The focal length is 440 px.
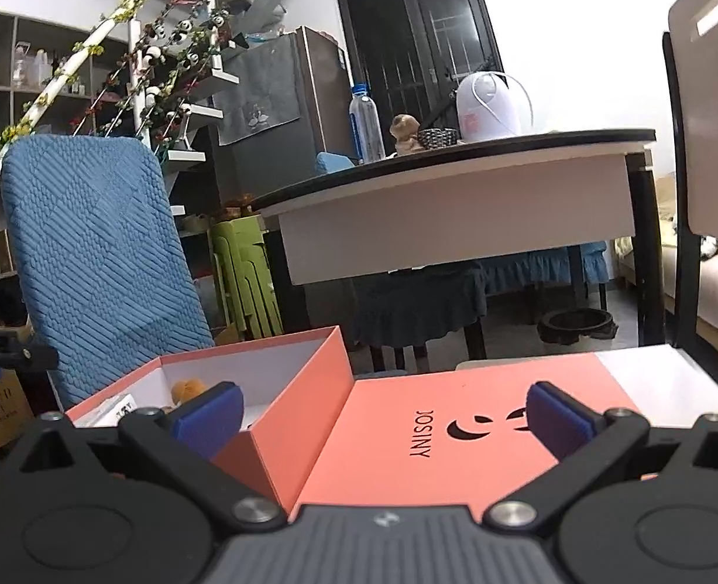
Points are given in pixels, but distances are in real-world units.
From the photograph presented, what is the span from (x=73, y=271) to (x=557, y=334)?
1.085m

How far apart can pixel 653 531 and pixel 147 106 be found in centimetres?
168.6

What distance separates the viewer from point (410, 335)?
140.8 centimetres

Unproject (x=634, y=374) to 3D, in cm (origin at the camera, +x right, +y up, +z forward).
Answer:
(36.6, -11.2, 49.6)

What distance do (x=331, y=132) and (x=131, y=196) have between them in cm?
152.6

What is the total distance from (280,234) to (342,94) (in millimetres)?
1696

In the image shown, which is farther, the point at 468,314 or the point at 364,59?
the point at 364,59

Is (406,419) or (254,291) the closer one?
(406,419)

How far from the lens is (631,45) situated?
1.833m

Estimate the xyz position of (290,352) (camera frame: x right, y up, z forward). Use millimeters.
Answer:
(-98, -86, 616)

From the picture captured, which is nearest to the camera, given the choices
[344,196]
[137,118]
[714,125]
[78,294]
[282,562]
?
[282,562]

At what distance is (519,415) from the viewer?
41.5cm

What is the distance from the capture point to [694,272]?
1.638 ft

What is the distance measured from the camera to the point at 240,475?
0.329 m

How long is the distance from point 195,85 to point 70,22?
3.045 ft

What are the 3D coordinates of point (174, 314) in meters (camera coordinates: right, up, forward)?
(-0.324, -0.040, 0.719)

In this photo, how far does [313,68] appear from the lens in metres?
1.958

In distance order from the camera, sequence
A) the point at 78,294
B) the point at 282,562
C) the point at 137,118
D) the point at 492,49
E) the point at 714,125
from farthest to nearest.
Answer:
the point at 492,49 → the point at 137,118 → the point at 78,294 → the point at 714,125 → the point at 282,562

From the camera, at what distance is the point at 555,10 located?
1.936 meters

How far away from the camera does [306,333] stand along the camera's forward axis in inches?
23.97

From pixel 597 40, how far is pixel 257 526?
270.5cm

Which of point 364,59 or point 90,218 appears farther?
point 364,59

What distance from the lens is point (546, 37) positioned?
2007mm
